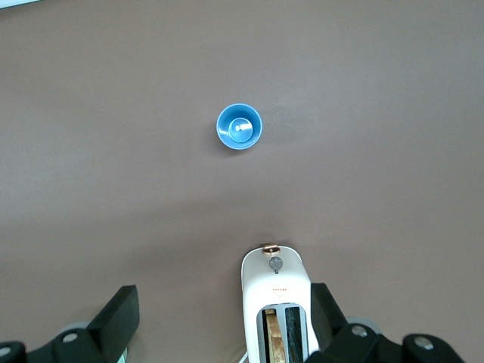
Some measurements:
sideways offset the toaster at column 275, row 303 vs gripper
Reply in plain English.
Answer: 70 millimeters right, more or less.
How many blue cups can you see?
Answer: Just one
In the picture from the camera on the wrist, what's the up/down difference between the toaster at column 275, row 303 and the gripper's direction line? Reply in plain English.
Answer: Estimate: 195 millimeters down.
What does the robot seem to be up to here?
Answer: The gripper seems to be positioned near a white appliance with slots, but the exact task isn't clear.
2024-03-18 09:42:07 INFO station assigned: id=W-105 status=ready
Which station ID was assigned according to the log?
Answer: W-105
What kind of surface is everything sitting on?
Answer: Everything is on a plain, smooth greyish-brown surface.
